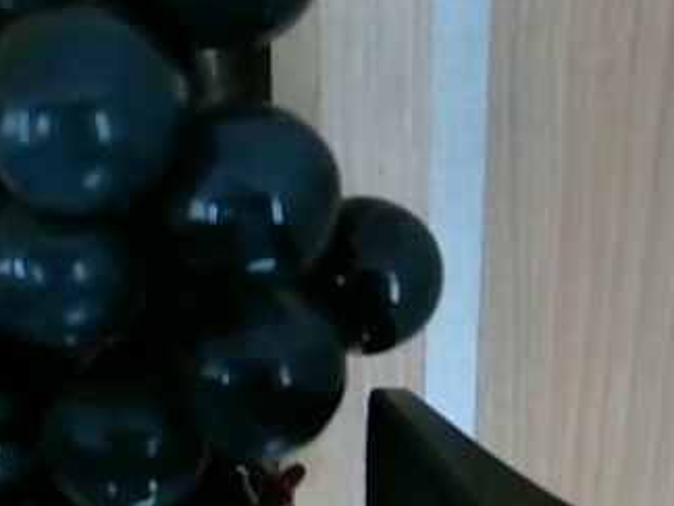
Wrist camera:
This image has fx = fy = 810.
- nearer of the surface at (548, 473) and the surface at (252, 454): The surface at (252, 454)
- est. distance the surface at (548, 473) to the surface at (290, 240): 13.4 centimeters
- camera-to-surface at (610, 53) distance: 16.7 centimeters
